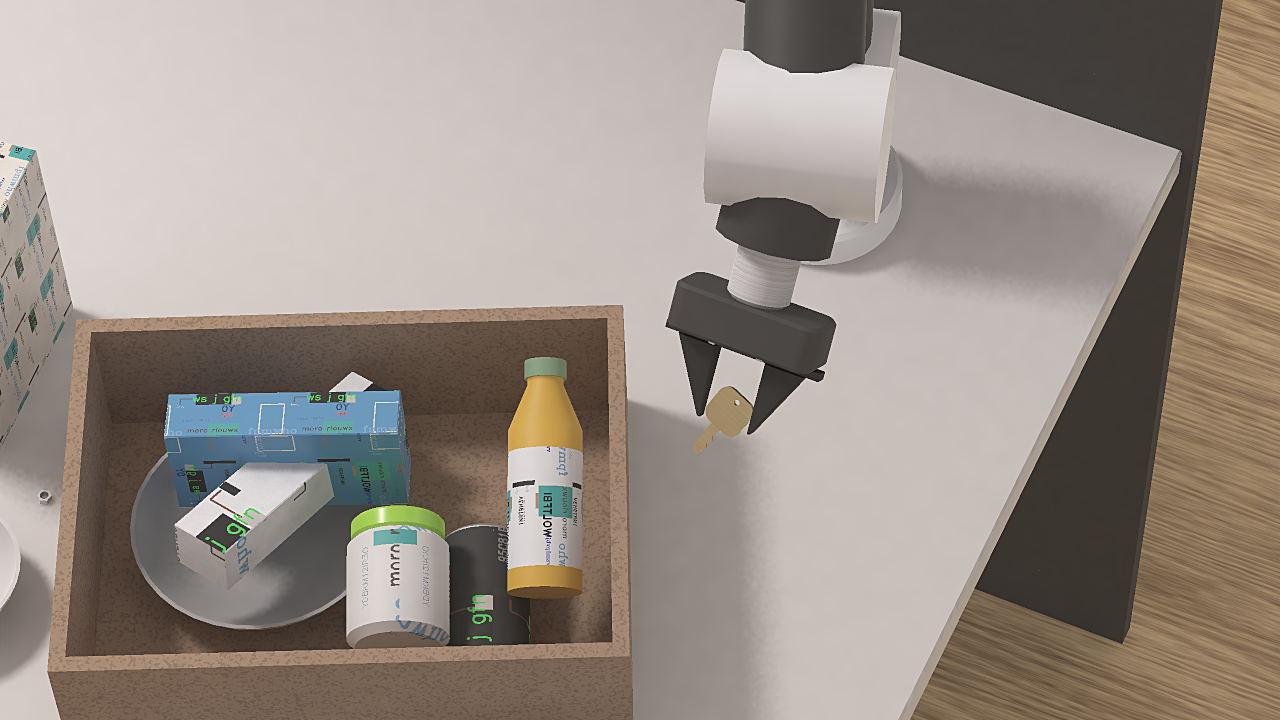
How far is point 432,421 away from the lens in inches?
116.32

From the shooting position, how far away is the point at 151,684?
271.3 cm

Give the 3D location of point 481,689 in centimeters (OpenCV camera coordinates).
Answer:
(-11.0, 22.9, 272.6)

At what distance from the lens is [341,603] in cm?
286.2

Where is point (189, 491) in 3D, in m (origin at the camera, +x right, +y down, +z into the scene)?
(-0.327, 0.095, 2.848)

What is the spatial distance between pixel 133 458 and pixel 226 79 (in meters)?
0.373

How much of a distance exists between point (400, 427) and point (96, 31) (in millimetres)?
562

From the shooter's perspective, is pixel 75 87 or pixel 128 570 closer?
pixel 128 570

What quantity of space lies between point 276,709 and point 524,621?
0.617 ft

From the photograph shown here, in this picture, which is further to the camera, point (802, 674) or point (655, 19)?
point (655, 19)

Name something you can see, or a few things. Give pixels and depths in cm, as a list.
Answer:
- box (291, 435): 279.5 cm
- bottle (545, 488): 277.0 cm

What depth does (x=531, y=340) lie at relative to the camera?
288.3 centimetres

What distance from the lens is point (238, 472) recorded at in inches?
110.73

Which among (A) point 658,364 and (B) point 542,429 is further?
(A) point 658,364

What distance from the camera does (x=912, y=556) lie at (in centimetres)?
287.8

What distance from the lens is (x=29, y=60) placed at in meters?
3.175

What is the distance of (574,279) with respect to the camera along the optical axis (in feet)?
9.951

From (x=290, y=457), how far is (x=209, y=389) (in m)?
0.140
